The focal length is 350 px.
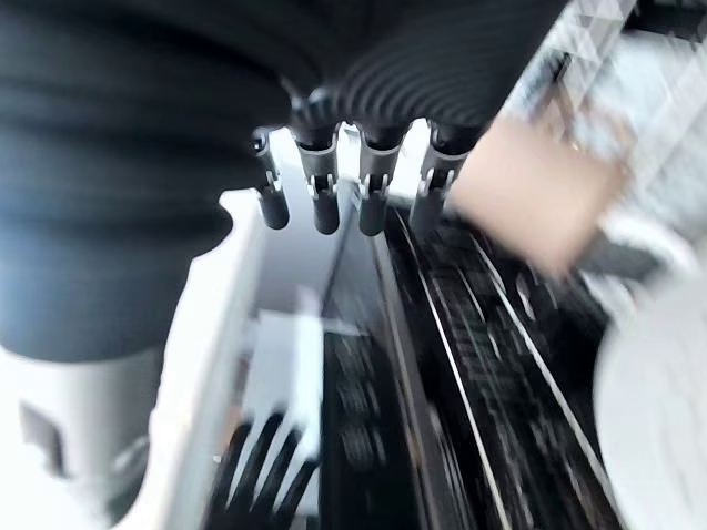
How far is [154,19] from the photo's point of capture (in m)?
0.04

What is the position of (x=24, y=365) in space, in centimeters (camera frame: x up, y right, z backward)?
(-2.7, -8.8, -8.8)

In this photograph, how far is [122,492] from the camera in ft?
0.46

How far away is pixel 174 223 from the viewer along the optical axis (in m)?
0.07

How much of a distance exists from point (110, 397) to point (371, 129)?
117mm

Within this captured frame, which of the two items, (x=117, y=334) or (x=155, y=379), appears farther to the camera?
(x=155, y=379)

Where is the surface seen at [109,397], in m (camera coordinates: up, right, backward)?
(-0.040, -0.074, -0.102)

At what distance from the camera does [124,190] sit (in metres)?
0.06

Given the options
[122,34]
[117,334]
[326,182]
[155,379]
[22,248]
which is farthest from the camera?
[326,182]

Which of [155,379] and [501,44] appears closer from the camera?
[501,44]

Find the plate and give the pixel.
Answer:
(664, 408)

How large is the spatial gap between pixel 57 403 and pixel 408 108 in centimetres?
12.6

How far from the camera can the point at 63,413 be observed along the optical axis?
0.10 m

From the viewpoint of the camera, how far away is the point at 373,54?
6.4 cm

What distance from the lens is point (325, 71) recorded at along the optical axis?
63mm

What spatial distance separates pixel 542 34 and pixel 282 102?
0.159 feet

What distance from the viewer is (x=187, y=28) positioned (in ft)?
0.15
